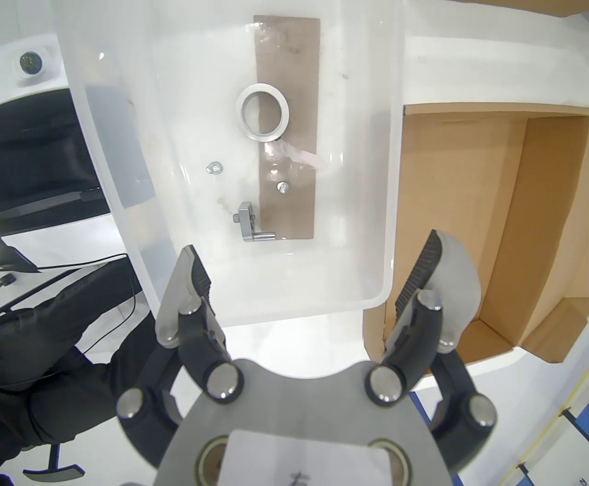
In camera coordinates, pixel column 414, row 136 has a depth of 234 mm.
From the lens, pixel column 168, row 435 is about 57 mm away.
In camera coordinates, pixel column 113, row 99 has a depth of 145 mm.
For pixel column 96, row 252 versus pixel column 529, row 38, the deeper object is pixel column 96, row 252.
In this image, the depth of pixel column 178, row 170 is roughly 222 mm.
